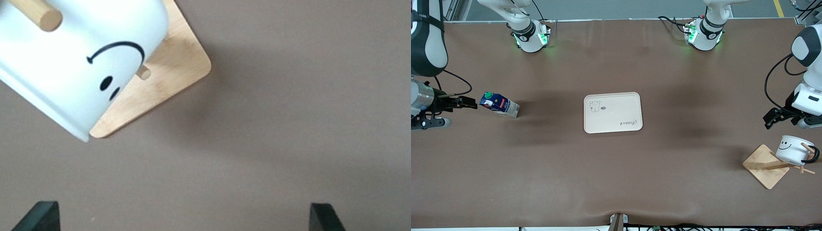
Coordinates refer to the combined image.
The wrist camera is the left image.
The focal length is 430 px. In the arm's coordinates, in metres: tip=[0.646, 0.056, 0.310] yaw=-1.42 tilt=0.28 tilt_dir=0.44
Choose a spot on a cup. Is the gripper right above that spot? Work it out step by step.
Cup: at (76, 39)
Spot straight below the gripper: (226, 171)
Error right in the picture ≈ -0.057 m
Error up in the picture ≈ 0.084 m
Picture right, in the arm's axes = (cos(yaw), sin(yaw)) = (cos(-1.42), sin(-1.42)) = (0.150, -0.989)
Picture up, in the arm's axes = (-sin(yaw), cos(yaw)) = (0.989, 0.150)
Move = error right * picture right + error up * picture up = -0.057 * (0.150, -0.989) + 0.084 * (0.989, 0.150) = (0.075, 0.069) m
Target = tip + move = (0.646, 0.056) + (0.075, 0.069) = (0.721, 0.125) m
Length of the move = sqrt(0.075^2 + 0.069^2) = 0.102 m
Lined up (within 0.02 m)? 0.102 >= 0.02, so no
